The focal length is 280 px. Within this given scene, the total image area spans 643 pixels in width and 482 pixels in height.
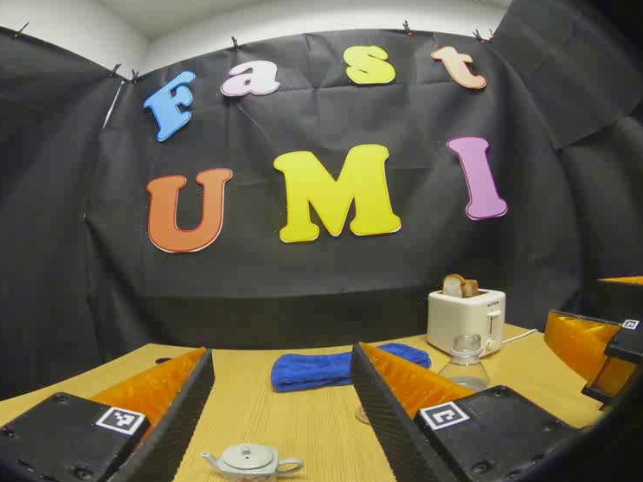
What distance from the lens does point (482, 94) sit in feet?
2.496

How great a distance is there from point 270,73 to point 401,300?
3.080 ft

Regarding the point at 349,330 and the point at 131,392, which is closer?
the point at 131,392

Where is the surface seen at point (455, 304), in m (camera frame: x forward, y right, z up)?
(0.522, 0.287, -0.148)

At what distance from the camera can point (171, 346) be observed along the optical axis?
67.3cm

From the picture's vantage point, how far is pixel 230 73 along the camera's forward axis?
0.815 m

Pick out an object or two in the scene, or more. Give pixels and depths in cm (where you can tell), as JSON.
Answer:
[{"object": "teapot", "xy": [253, 465]}, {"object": "white toaster", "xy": [466, 319], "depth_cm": 48.1}, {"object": "blue towel", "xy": [331, 369], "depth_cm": 47.8}, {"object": "table", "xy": [322, 439], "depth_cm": 28.6}]

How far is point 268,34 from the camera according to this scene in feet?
3.047

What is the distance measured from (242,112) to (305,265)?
59.7cm

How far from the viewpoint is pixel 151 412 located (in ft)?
0.219

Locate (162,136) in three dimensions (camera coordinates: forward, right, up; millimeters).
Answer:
(792, -547, 426)

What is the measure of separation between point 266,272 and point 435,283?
0.451 meters

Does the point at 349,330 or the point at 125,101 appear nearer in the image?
the point at 349,330

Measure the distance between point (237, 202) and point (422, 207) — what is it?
513mm

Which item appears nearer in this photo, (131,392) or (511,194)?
(131,392)

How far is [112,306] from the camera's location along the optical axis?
2.296 ft

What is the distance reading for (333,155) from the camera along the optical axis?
75.0 cm

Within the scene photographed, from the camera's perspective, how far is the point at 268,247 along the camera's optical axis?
2.347 feet
